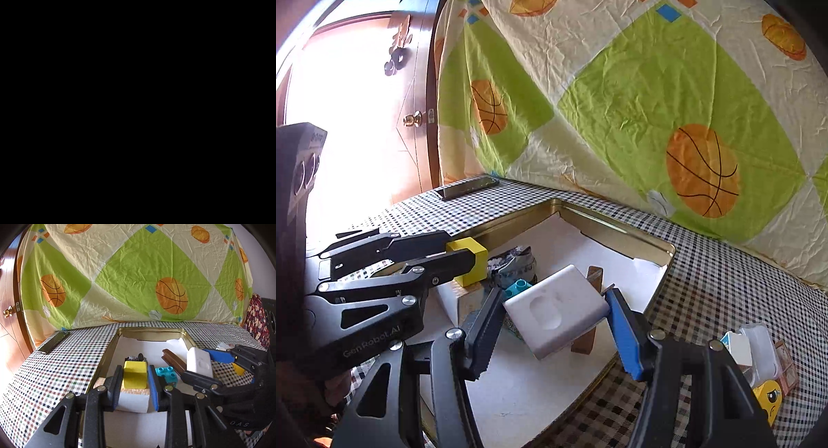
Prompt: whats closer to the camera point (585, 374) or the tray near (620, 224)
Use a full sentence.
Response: From the camera's viewpoint, the closer of point (585, 374) and the tray near (620, 224) is point (585, 374).

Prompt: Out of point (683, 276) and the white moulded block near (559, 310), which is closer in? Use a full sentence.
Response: Comparing point (683, 276) and the white moulded block near (559, 310), the smaller distance from the camera belongs to the white moulded block near (559, 310).

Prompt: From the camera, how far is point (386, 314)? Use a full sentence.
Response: From the viewpoint of this photo, point (386, 314) is 2.6 inches away.

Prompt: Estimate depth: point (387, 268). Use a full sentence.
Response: Measured from the camera, point (387, 268) is 6.4 inches away.

